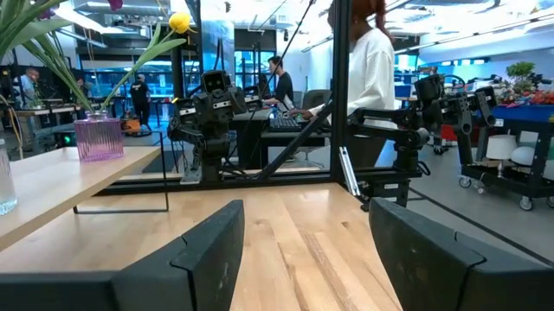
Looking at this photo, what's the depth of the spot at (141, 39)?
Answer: 500.1 centimetres
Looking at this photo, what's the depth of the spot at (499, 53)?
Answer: 454.5 centimetres
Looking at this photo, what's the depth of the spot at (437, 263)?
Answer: 6.7 centimetres
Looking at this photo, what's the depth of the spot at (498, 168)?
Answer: 304.3 centimetres
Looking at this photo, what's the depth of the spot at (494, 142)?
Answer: 292.8 centimetres
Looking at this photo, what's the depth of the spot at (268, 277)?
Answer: 40.2 centimetres
